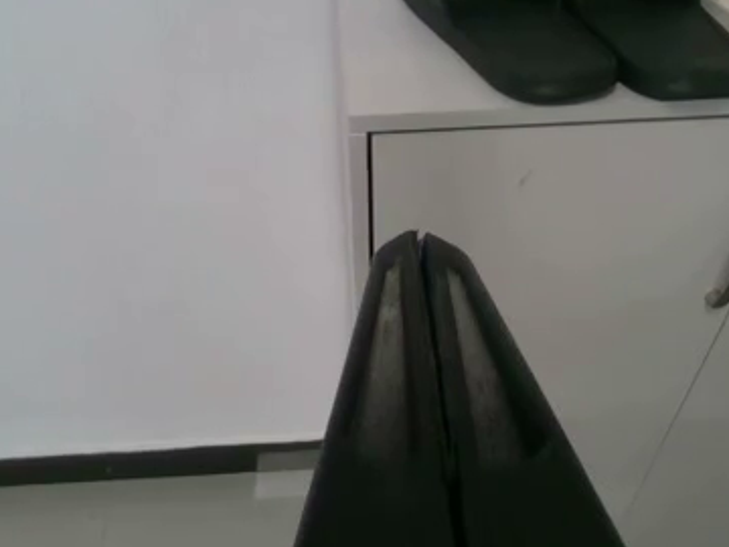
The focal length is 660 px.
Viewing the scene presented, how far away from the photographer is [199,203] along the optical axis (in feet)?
2.446

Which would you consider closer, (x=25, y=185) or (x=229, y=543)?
(x=25, y=185)

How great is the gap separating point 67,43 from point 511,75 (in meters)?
0.462

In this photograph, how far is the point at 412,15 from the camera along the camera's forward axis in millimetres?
458

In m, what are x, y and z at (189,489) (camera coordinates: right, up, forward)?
(-0.288, -0.351, 1.069)

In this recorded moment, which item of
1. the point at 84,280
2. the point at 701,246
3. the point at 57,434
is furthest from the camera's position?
the point at 57,434

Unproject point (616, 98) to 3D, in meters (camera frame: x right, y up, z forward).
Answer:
(0.138, 0.097, 0.368)

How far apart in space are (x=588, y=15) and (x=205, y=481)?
3.026 feet

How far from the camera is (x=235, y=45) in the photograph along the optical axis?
2.106 ft

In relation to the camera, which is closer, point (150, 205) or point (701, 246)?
point (701, 246)

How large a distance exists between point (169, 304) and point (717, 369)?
0.619 m

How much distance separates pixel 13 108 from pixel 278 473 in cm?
68.6

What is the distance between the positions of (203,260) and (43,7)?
1.037 ft

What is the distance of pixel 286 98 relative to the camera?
2.201ft

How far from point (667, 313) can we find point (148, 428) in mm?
790

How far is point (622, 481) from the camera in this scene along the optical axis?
64.9 centimetres

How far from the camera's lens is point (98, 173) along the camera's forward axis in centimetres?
71.4

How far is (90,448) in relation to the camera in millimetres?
1032

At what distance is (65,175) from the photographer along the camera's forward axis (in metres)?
0.712

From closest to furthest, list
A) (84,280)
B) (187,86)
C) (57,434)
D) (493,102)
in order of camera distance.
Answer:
1. (493,102)
2. (187,86)
3. (84,280)
4. (57,434)

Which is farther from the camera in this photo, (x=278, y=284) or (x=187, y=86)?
(x=278, y=284)

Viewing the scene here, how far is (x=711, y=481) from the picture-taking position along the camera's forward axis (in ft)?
2.185

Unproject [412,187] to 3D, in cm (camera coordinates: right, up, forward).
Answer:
(2.6, 4.9, 38.3)
